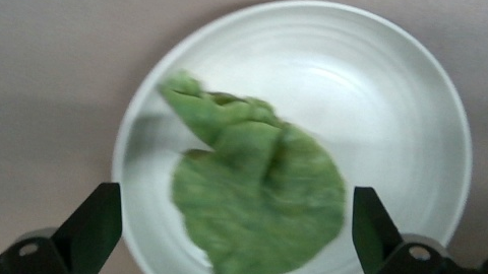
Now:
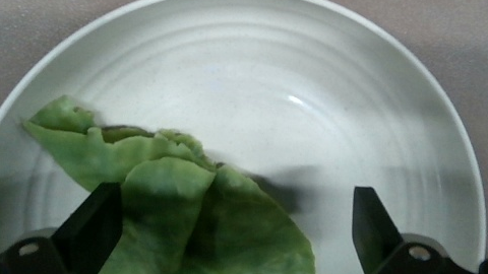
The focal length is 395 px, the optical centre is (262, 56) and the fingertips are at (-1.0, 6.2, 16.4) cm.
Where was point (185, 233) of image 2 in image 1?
[259, 170]
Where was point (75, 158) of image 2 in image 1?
[192, 113]
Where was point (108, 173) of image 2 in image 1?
[212, 124]
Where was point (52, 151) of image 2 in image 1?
[177, 108]
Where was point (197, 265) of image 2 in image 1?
[268, 191]
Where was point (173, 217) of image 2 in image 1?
[252, 160]
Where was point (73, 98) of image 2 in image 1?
[189, 72]
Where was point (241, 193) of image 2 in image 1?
[299, 144]
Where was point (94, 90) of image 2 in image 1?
[202, 66]
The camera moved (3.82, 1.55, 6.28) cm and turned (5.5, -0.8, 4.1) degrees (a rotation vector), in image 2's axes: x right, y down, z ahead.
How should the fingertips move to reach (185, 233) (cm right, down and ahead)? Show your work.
Match in image 1: (259, 170)
Lens distortion: small
Without the rotation = (259, 170) rotated by (-5.5, 0.8, -4.1) degrees = (274, 212)
Parallax in x = 274 - 185 = 89 px
Pixels from centre = 274 - 262 = 12 px
Depth = (focal length × move right - pixels from centre × move ahead) / parallax = (395 × 3.82 - 12 × 6.28) / 89 = (1508.9 - 75.36) / 89 = 1433.54 / 89 = 16.1 cm
Right of the camera = (x - centre x) × depth / focal length = (185 - 262) × 16.1 / 395 = -3.1 cm
Down from the camera = (y - centre y) × depth / focal length = (233 - 56) × 16.1 / 395 = 7.2 cm
From the fingertips = (right, down, depth) - fingertips = (-3.1, 7.2, 16.1) - (-1.0, 6.2, 16.4) = (-2.1, 1.0, -0.3) cm
Is that point where the fingertips would close? maybe
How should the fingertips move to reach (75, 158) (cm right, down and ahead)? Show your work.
Match in image 1: (192, 113)
Lens distortion: small
Without the rotation = (192, 113) rotated by (-5.5, 0.8, -4.1) degrees = (202, 157)
Parallax in x = 202 - 75 = 127 px
Pixels from centre = 202 - 262 = -60 px
Depth = (focal length × move right - pixels from centre × move ahead) / parallax = (395 × 3.82 - (-60) × 6.28) / 127 = (1508.9 - (-376.8)) / 127 = 1885.7 / 127 = 14.8 cm
Right of the camera = (x - centre x) × depth / focal length = (75 - 262) × 14.8 / 395 = -7.0 cm
Down from the camera = (y - centre y) × depth / focal length = (158 - 56) × 14.8 / 395 = 3.8 cm
From the fingertips = (right, down, depth) - fingertips = (-7.0, 3.8, 14.8) - (-1.0, 6.2, 16.4) = (-6.0, -2.4, -1.6) cm
Is that point where the fingertips would close? no
